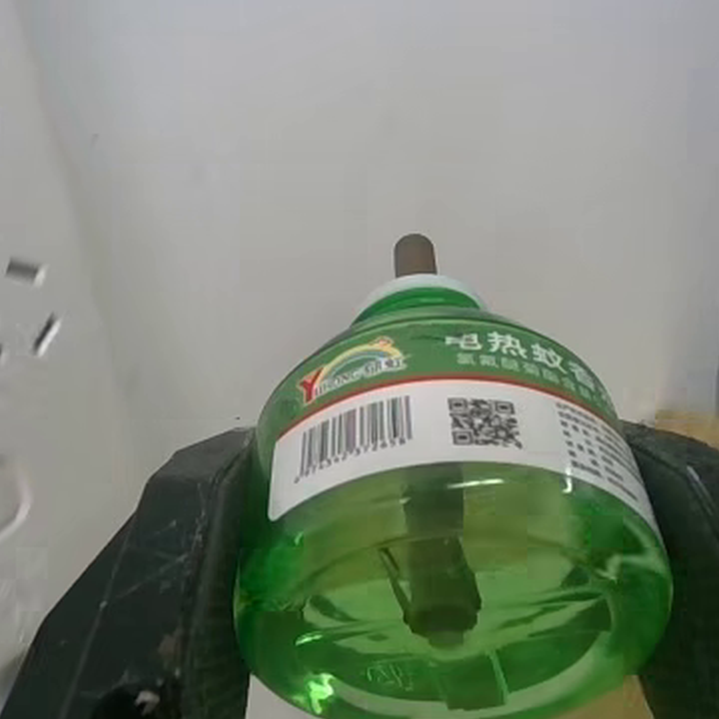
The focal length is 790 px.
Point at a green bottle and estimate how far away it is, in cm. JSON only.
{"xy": [454, 568], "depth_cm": 6.9}
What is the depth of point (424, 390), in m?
0.073
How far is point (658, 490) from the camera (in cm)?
7.8
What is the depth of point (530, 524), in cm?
6.7
